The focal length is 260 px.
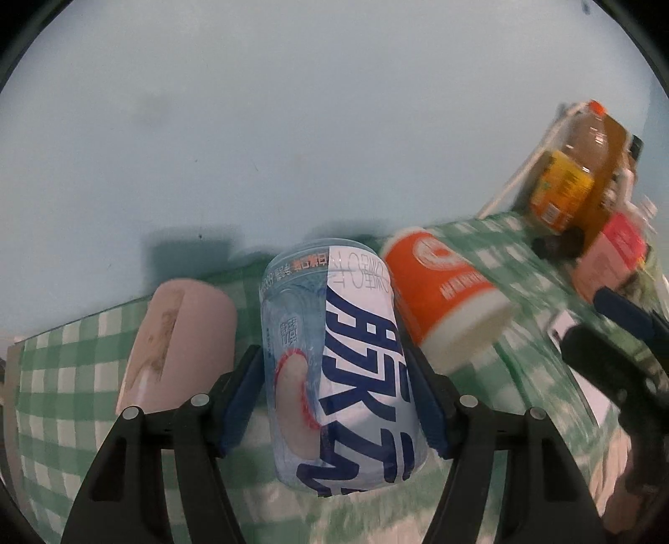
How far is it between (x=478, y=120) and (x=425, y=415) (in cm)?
28.7

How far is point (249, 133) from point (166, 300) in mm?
129

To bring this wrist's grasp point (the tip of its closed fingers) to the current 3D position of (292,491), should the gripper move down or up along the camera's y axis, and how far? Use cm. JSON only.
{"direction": "down", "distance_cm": 11.1}

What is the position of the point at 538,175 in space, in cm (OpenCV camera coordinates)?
(35.4, -18.2, 30.9)

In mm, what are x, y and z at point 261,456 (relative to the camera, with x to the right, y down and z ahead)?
(-51, 125, 146)

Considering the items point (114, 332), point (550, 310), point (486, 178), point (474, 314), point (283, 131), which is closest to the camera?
point (474, 314)

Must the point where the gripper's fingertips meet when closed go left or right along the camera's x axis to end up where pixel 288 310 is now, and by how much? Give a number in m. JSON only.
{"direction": "left", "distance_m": 0.018}

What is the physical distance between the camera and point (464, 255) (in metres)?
0.28

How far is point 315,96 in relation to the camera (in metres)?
0.15

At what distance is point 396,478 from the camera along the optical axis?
6.9 centimetres

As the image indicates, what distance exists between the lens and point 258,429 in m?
0.16

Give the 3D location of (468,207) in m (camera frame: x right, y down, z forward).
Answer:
(0.192, -0.105, 0.319)

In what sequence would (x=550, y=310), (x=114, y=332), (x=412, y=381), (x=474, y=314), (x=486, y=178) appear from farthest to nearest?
(x=486, y=178)
(x=550, y=310)
(x=114, y=332)
(x=474, y=314)
(x=412, y=381)

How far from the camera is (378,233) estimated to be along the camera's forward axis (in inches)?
11.58

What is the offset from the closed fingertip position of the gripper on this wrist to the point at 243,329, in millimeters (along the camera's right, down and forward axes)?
(-76, 6, 78)

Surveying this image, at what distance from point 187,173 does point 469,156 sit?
29.2cm

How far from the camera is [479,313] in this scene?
0.449ft

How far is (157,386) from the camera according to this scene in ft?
0.34

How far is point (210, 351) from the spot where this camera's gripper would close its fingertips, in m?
0.07

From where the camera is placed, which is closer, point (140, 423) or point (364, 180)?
point (140, 423)

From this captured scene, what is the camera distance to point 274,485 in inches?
5.27

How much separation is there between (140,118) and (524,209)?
0.54 metres

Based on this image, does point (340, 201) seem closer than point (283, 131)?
No

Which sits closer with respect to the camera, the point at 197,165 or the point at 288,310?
the point at 288,310

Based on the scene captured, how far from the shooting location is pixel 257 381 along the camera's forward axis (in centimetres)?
10.1

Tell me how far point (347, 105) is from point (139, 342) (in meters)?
0.22

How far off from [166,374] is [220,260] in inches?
5.71
